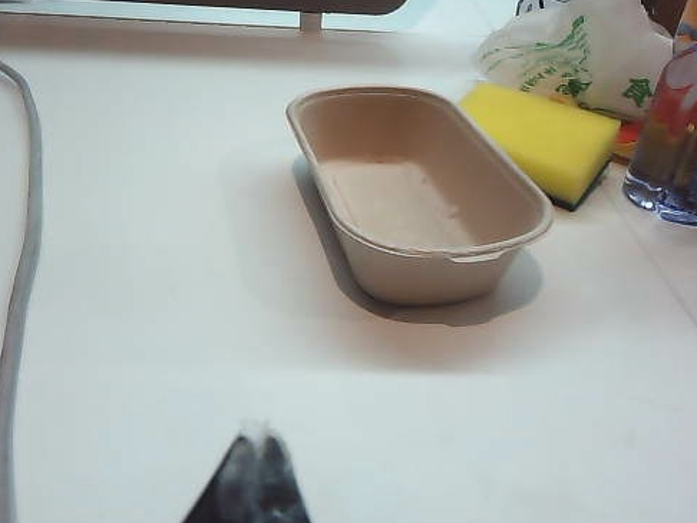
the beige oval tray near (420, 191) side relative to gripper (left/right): right
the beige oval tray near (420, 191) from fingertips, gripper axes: right 71mm, down 131mm, forward 292mm
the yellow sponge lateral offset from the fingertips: right 146mm
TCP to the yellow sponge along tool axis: 307mm
